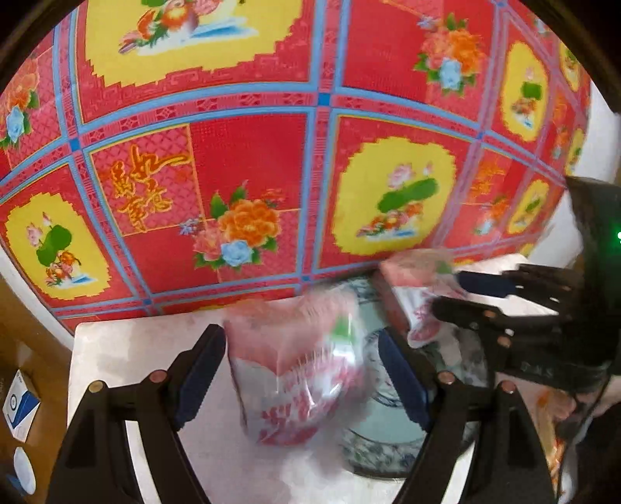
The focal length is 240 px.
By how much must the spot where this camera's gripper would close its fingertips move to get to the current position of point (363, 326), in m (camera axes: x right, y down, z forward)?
(0.050, 0.014, 0.049)

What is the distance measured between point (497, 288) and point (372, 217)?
0.12 meters

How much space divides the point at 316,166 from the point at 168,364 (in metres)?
0.17

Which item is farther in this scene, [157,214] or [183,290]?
[183,290]

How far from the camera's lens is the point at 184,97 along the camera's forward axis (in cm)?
8.6

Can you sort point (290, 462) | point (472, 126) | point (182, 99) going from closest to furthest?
point (182, 99) → point (290, 462) → point (472, 126)

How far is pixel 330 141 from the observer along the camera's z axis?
0.414 feet

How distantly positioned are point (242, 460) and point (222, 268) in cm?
14.0

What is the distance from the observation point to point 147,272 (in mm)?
157

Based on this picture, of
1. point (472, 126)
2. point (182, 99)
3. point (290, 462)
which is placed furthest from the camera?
point (472, 126)

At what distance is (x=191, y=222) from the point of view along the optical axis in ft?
0.46

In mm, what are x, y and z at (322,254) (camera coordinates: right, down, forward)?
(17, -9, 193)

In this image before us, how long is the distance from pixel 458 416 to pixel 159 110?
0.18m

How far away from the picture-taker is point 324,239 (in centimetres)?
18.3

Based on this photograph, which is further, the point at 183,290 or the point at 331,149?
the point at 183,290

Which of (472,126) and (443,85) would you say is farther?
(472,126)

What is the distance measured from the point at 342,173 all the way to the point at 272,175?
1.78 inches

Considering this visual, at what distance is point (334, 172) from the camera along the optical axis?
0.467 ft

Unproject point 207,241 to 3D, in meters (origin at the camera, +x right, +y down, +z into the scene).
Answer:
(-0.065, -0.016, 0.155)

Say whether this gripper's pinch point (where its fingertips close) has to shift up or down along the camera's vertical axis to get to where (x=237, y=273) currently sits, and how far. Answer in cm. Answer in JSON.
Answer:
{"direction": "up", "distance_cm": 2.8}

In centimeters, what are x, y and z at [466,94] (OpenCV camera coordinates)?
(12.3, -12.7, 10.8)

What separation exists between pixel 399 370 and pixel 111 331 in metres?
0.22

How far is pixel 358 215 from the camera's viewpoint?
0.17 meters

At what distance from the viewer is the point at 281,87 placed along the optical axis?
97mm

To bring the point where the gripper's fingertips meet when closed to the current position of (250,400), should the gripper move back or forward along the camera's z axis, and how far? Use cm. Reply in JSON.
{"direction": "back", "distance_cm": 4.6}

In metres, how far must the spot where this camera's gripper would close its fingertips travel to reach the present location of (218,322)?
0.08

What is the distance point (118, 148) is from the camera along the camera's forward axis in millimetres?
91
